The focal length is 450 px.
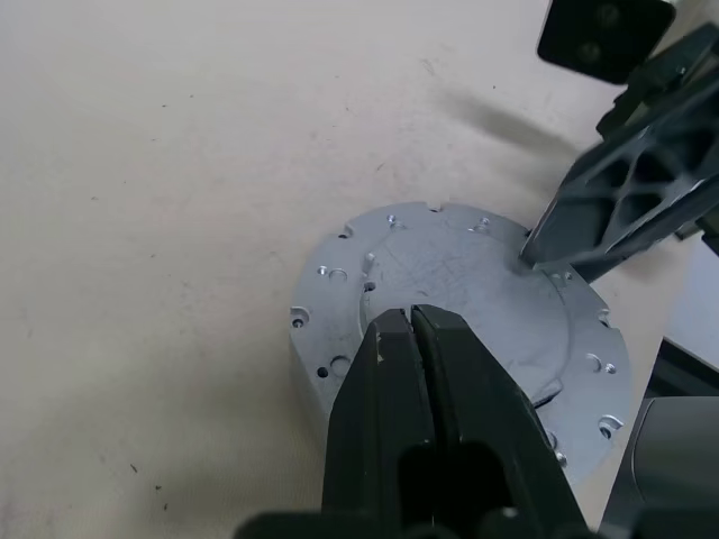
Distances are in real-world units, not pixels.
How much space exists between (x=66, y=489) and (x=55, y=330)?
4.5cm

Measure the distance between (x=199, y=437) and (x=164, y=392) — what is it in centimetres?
1.6

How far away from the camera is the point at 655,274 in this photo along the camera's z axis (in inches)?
7.38

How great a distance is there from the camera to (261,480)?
0.376 ft

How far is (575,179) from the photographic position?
0.350ft

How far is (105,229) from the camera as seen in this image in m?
0.149

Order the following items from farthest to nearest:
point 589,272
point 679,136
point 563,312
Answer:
point 589,272 → point 563,312 → point 679,136

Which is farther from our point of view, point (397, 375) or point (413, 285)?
point (413, 285)

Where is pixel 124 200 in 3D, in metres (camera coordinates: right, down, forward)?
(-0.085, -0.026, 0.158)

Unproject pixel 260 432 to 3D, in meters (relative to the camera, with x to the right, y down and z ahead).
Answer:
(-0.027, 0.044, 0.121)

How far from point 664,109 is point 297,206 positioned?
0.393 feet

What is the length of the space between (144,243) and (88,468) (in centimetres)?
7.2

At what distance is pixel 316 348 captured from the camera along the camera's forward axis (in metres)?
0.106

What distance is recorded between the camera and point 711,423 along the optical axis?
0.879 ft

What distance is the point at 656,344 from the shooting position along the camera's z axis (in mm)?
164

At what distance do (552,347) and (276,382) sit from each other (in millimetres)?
77

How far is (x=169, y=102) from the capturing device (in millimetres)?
194

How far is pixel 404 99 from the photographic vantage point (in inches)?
9.15

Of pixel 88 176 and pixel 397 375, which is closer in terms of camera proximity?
pixel 397 375

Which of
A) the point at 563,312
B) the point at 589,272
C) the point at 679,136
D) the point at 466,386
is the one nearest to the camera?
the point at 466,386

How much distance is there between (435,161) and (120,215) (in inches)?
5.30

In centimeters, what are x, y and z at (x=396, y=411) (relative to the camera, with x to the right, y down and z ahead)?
(0.5, 1.9, 6.1)

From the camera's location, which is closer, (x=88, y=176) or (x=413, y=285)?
(x=413, y=285)
